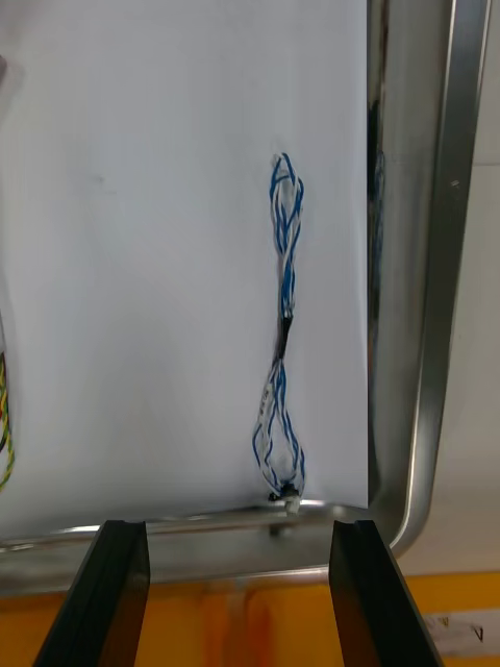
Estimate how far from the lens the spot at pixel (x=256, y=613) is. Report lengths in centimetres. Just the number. 21.9
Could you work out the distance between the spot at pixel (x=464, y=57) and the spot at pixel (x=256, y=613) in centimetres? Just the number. 25.7
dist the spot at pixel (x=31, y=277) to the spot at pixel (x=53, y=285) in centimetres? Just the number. 0.9
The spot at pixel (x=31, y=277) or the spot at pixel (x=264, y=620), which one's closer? spot at pixel (x=31, y=277)
